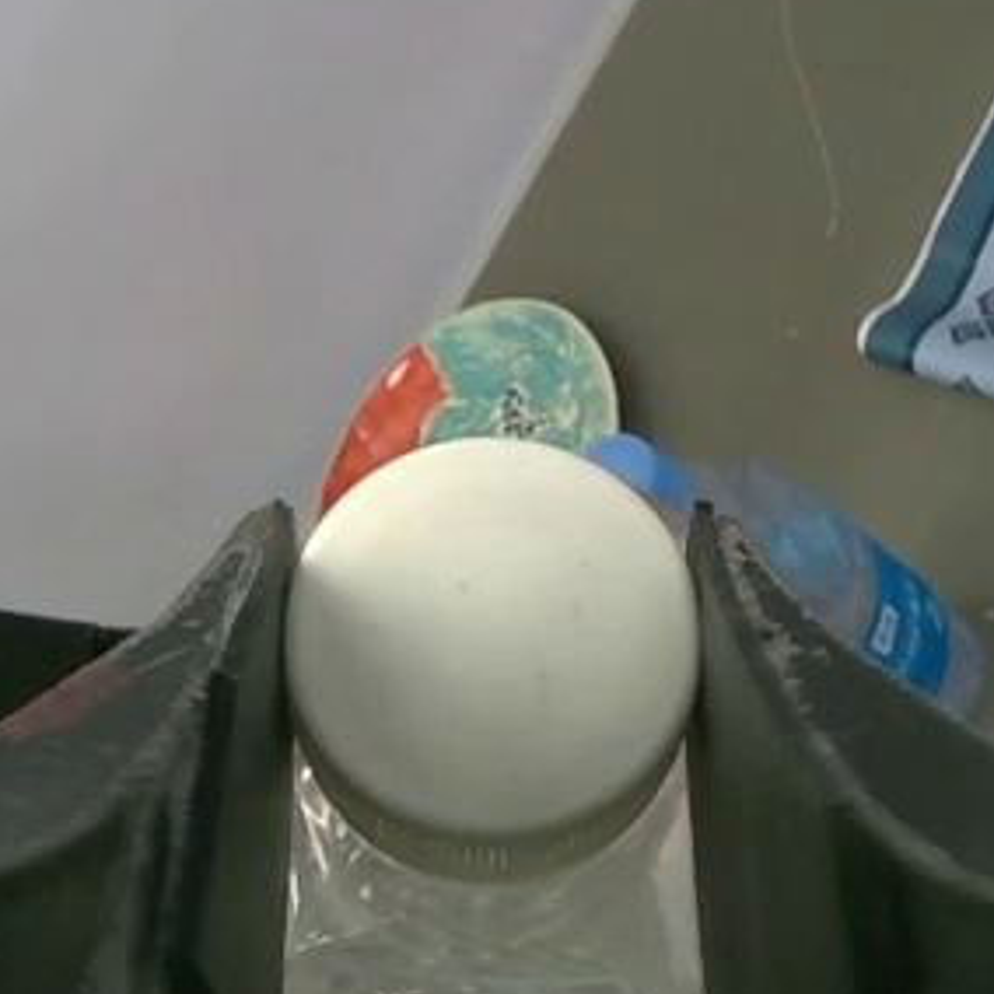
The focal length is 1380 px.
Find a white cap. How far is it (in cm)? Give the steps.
Position in the image: (495, 642)
Endpoints: (493, 439), (493, 876)
Apparent size = 876 - 439 = 437 px
Real size: about 3.9 cm
Depth = focal length * real size / apparent size = 1380 * 3.9 / 437 = 12.3 cm
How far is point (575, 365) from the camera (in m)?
0.738
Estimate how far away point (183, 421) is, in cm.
83.6
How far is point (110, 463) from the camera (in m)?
0.814
